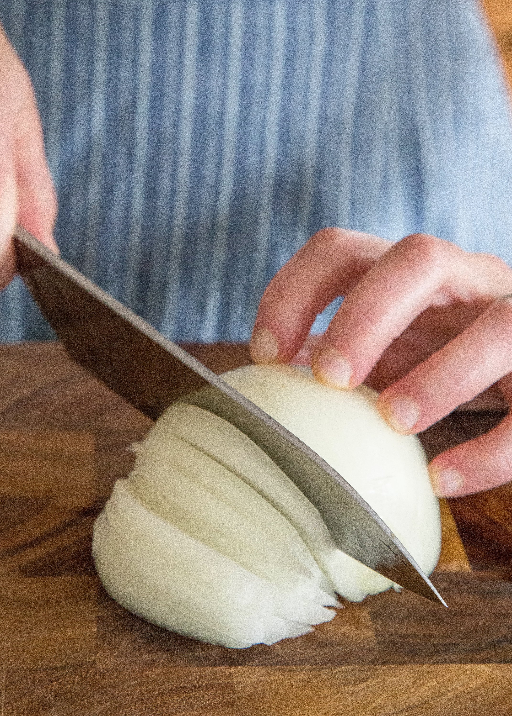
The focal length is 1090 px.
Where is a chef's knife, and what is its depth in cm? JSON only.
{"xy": [197, 384], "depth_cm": 30.9}
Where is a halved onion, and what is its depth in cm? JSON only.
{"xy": [254, 515], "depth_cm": 30.2}
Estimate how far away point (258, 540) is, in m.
0.301
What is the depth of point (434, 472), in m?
0.334
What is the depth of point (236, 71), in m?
0.455
